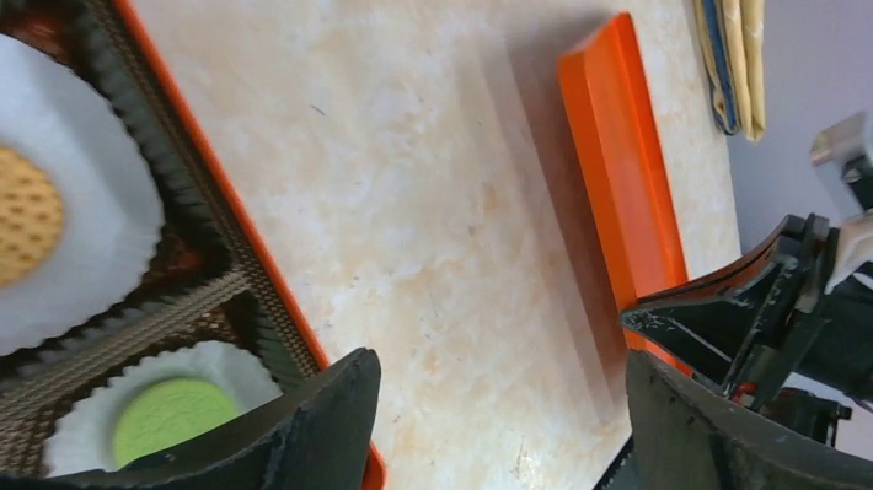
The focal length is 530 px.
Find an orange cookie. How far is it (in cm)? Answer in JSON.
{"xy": [14, 209], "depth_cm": 16.6}
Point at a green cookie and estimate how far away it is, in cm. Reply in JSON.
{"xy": [167, 412], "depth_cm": 20.4}
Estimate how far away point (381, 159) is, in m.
0.28
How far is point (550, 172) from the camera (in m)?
0.39
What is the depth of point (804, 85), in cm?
64.3
